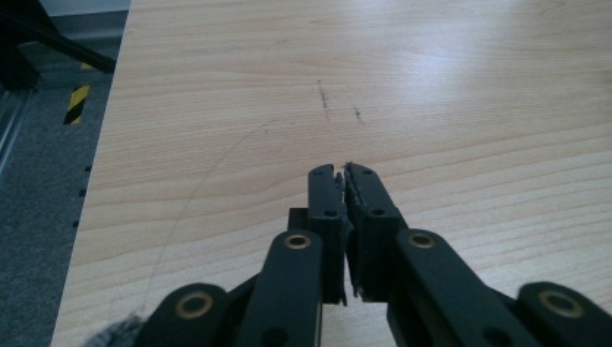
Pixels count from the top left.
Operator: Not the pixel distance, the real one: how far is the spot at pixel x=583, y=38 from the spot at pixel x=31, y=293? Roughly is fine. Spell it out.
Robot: one hundred fifteen centimetres
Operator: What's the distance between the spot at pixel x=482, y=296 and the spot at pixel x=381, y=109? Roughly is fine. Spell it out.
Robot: eighteen centimetres
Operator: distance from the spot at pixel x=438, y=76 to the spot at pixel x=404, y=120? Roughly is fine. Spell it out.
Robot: six centimetres
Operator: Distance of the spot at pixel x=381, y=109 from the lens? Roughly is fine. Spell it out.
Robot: twenty-two centimetres
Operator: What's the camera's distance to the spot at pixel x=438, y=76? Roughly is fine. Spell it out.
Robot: twenty-four centimetres
